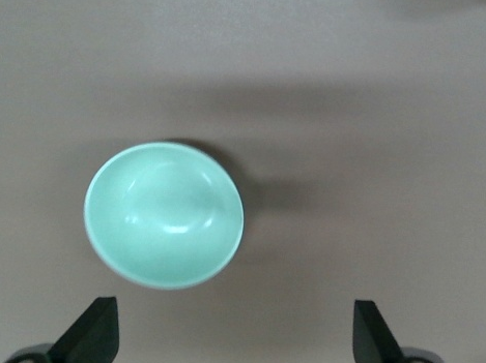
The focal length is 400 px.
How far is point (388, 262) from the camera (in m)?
0.416
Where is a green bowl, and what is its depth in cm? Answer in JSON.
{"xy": [165, 217], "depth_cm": 39.1}
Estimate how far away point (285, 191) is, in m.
0.392
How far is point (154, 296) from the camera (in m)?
0.429
